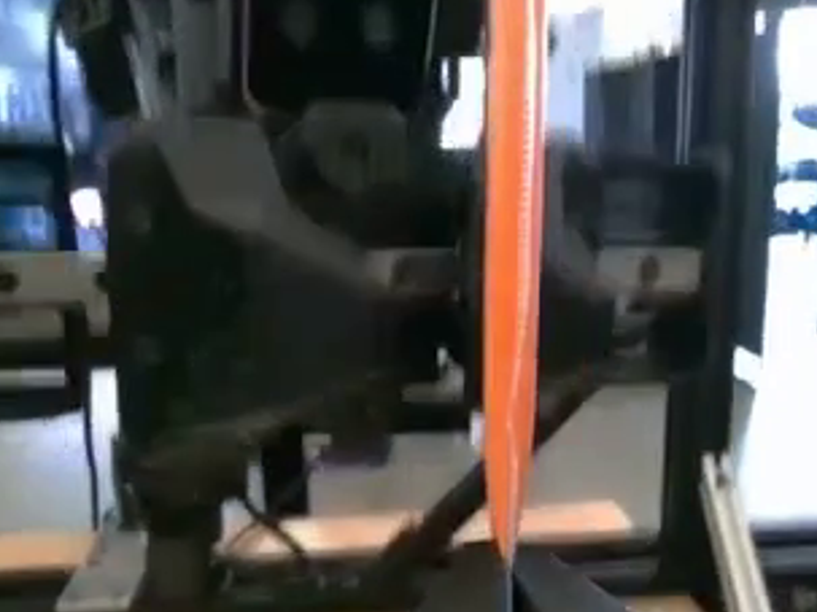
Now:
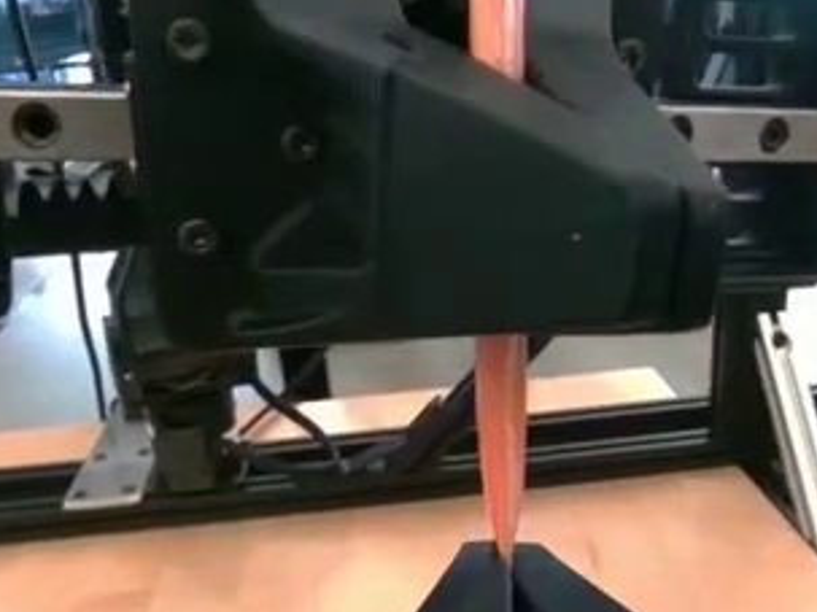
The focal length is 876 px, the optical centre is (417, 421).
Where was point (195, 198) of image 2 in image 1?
moved
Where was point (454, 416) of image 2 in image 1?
[425, 539]
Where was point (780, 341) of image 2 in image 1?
[722, 480]
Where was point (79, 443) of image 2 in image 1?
[73, 549]
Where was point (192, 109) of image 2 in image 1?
moved
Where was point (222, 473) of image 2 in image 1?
[208, 582]
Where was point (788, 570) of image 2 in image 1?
out of view
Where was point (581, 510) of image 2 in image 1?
out of view
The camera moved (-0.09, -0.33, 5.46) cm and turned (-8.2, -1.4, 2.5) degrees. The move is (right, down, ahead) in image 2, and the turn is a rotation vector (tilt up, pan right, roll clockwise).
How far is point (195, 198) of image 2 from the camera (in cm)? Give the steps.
Match in image 1: it moved, so can't triangulate
Depth by eye ~ 11.3 cm
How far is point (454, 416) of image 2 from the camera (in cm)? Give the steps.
Match in image 1: (425, 539)
Lens distortion: small
Corrected for the turn = (425, 539) rotated by (8.2, 1.4, -2.5) degrees = (449, 412)
Disparity in x = 449 - 454 = -5 px, too small to triangulate
Depth by eye ~ 55.3 cm
